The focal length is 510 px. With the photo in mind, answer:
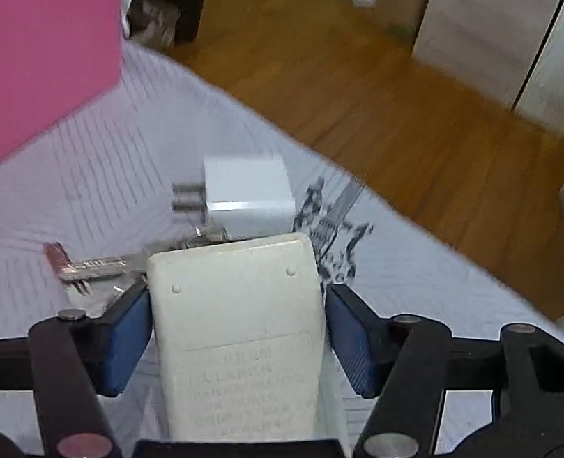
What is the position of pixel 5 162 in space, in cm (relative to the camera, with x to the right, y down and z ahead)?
(-14.9, -3.4, 25.2)

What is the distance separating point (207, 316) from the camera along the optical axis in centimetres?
12.9

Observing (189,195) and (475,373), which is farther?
(189,195)

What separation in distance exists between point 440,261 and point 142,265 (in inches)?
5.96

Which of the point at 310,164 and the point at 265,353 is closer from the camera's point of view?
the point at 265,353

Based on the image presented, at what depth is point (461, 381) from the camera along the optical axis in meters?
0.093

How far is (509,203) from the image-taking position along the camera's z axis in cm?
145.0

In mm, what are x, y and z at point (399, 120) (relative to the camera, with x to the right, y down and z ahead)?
(379, -338, 1608)

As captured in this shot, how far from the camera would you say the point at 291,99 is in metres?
1.575

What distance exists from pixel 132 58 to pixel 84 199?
0.125 meters

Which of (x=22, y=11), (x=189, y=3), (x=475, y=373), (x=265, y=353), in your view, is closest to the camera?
(x=475, y=373)

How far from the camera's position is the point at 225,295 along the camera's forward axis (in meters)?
0.130

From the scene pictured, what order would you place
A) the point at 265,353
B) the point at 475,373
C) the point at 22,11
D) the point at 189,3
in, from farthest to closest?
the point at 189,3, the point at 22,11, the point at 265,353, the point at 475,373

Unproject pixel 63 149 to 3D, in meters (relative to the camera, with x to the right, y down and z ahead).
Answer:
(-0.120, -0.043, 0.267)

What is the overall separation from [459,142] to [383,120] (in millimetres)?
258

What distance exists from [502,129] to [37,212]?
1753mm

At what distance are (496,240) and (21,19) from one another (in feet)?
4.405

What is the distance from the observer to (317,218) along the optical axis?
0.273 m

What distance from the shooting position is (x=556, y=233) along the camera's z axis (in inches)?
55.09

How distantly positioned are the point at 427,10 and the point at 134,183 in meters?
1.812

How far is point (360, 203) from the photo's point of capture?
0.285 m

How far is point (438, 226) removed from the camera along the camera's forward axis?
1.334m

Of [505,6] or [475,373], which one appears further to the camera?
[505,6]
